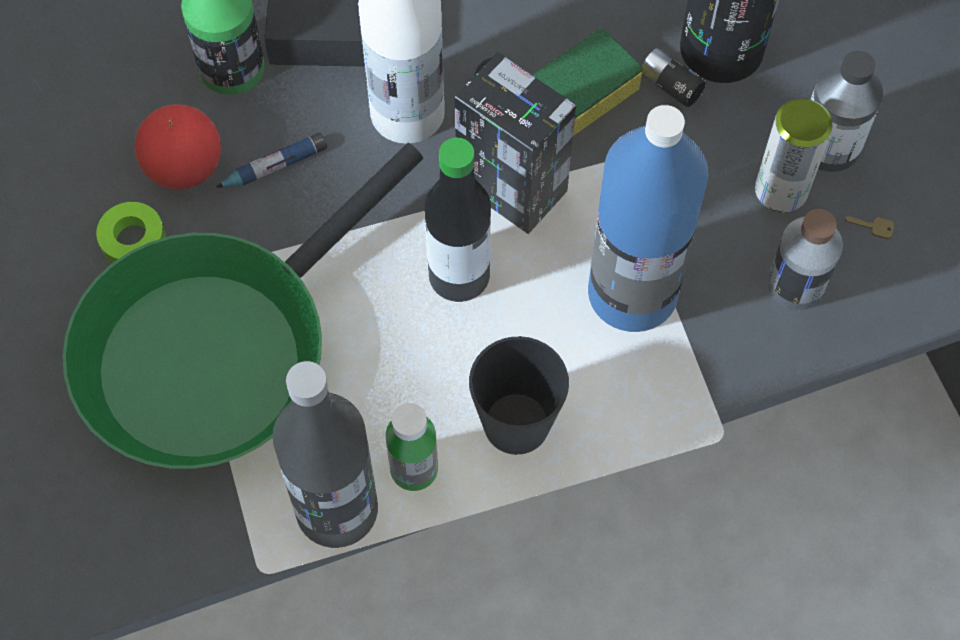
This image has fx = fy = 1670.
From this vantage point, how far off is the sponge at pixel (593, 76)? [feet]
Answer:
I'd say 5.5 feet.
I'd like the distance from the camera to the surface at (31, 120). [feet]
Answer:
5.6 feet, roughly.
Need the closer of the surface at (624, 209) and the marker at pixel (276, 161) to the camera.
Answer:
The surface at (624, 209) is closest.
